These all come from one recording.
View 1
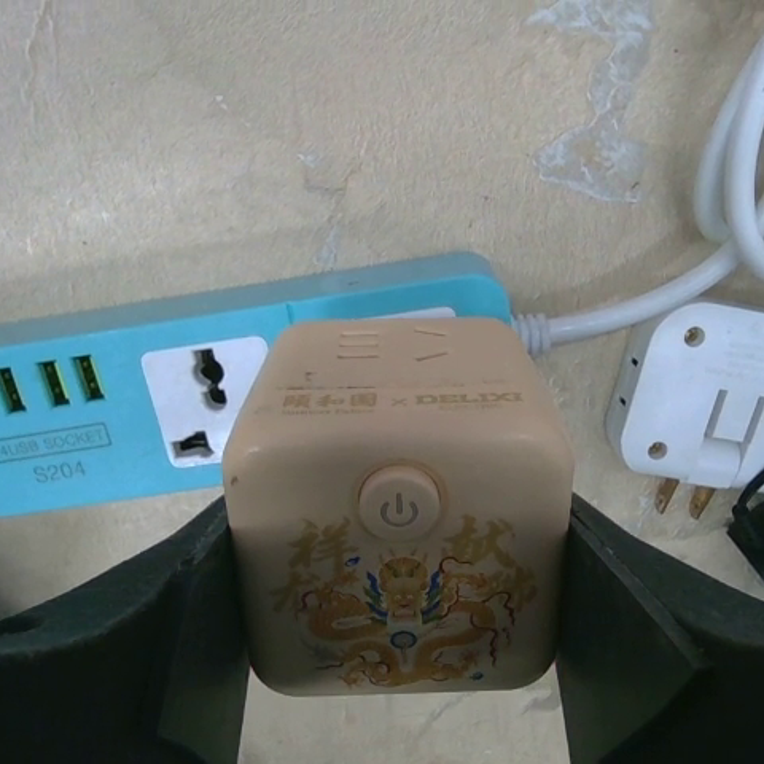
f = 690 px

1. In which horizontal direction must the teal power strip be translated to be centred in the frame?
right
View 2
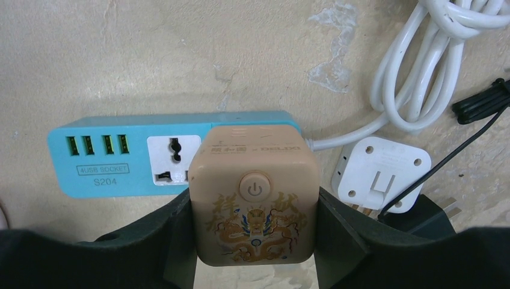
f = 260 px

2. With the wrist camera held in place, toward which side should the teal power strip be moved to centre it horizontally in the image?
right
